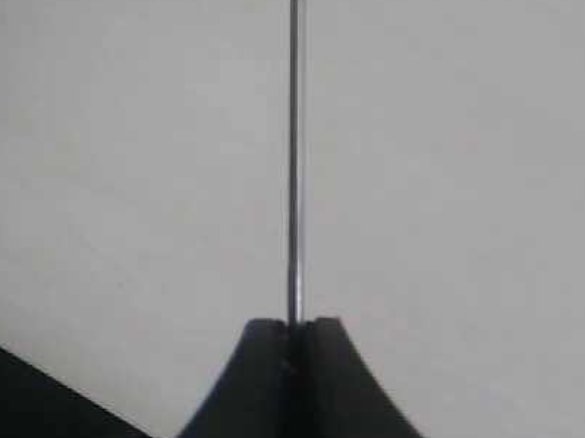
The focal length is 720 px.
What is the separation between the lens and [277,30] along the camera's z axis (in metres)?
0.260

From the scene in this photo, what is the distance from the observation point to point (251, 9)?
260mm

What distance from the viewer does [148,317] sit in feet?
0.921

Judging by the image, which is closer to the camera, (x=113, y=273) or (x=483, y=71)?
(x=483, y=71)

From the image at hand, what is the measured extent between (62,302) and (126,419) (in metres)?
0.052

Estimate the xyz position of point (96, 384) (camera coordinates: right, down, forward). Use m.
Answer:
(-0.076, 0.064, 0.287)

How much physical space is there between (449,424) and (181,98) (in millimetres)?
155

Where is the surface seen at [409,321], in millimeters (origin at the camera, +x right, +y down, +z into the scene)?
(43, 37, 268)

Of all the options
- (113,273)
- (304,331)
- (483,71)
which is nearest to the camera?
(304,331)

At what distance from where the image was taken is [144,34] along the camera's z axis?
10.49 inches

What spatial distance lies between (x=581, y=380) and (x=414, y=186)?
0.295 ft

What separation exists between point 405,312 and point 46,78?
16.1 cm

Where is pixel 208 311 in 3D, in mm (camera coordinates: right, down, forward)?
(-32, 35, 277)

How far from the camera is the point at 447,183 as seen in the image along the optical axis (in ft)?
0.851

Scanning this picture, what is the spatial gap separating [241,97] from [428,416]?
0.446ft

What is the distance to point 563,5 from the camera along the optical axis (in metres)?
0.246

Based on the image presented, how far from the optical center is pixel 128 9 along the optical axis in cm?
26.6

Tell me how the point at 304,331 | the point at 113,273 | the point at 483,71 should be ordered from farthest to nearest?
1. the point at 113,273
2. the point at 483,71
3. the point at 304,331

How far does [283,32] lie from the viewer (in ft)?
0.852

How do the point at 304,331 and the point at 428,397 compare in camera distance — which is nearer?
the point at 304,331

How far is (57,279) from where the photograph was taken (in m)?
0.284

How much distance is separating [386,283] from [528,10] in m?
0.108
